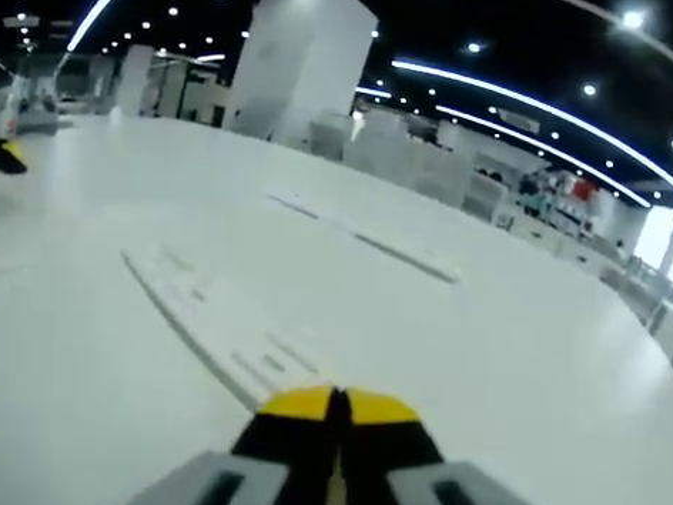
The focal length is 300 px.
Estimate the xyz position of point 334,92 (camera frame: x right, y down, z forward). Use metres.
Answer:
(-0.021, -1.730, 2.915)

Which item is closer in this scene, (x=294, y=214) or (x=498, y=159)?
(x=294, y=214)

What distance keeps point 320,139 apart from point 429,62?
2.957 m

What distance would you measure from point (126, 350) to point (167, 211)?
185 mm

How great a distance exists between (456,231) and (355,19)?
325.8 cm

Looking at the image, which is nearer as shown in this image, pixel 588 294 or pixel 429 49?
pixel 588 294

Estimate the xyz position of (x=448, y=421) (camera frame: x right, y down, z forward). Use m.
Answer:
(0.055, 0.083, 0.123)

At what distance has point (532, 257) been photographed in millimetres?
573

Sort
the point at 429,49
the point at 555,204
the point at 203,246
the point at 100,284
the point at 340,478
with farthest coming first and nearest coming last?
the point at 555,204 → the point at 429,49 → the point at 203,246 → the point at 100,284 → the point at 340,478

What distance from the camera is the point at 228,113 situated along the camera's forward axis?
285.0 cm

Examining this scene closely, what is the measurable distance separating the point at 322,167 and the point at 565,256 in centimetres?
182.7

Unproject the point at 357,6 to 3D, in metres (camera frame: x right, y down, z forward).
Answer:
(0.235, -2.714, 2.488)

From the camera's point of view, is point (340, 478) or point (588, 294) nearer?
point (340, 478)

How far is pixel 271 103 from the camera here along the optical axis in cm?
158.3

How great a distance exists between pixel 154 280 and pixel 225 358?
75 mm

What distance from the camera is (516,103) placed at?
408.0 centimetres

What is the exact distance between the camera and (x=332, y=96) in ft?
9.560

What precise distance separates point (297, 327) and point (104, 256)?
14.1 centimetres

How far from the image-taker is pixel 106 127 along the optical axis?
2.225 ft

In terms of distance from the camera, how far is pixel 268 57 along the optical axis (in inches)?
99.29

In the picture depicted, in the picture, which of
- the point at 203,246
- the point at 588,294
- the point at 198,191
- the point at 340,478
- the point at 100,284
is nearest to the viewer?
the point at 340,478

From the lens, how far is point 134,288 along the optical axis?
14.5 centimetres

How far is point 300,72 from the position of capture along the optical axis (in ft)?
7.897
